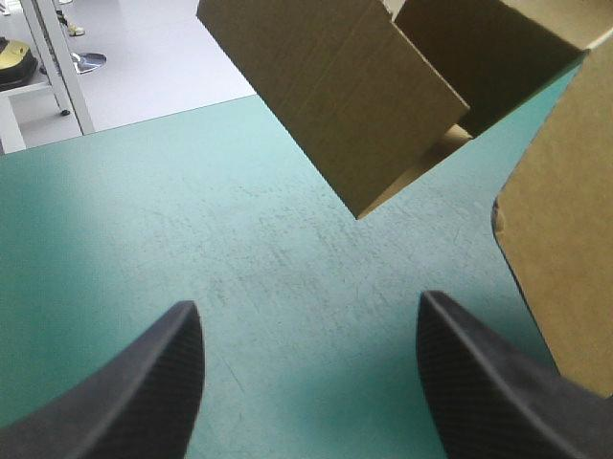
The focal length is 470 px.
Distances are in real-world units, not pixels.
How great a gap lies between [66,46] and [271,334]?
66.28 inches

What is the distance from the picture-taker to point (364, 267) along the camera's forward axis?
45.1 centimetres

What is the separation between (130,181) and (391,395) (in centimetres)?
41.3

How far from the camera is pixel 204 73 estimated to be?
2976 mm

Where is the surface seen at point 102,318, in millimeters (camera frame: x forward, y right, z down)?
(414, -173, 98)

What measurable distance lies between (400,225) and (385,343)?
157 millimetres

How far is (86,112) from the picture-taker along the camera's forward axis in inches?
74.62

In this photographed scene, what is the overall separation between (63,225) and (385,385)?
387 mm

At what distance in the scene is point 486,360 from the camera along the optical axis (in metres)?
0.083

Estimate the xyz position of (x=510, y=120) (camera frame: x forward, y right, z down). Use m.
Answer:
(0.686, 0.299, -0.122)

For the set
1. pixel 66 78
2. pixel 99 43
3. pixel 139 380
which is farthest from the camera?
pixel 99 43

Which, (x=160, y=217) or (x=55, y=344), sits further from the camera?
(x=160, y=217)

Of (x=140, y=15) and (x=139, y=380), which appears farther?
(x=140, y=15)

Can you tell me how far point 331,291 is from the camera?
427mm

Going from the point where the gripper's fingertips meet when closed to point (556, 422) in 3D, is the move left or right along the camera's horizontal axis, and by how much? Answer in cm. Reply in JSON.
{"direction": "right", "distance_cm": 3.2}

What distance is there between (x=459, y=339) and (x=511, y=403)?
0.068 ft

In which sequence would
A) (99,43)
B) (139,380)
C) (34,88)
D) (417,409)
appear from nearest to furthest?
(139,380)
(417,409)
(34,88)
(99,43)

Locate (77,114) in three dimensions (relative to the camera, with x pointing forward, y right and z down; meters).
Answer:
(1.877, -0.887, -0.361)

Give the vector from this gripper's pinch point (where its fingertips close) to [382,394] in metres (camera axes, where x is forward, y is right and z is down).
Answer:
(0.223, 0.056, 0.105)

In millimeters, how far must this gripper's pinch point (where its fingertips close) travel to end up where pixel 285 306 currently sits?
301

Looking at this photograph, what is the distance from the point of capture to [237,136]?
682 mm

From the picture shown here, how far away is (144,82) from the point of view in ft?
9.442

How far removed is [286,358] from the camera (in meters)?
0.371

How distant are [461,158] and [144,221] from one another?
0.394 meters

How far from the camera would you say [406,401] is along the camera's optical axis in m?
0.338

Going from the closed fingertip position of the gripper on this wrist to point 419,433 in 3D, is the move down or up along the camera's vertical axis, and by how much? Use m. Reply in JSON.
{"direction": "down", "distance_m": 0.121}
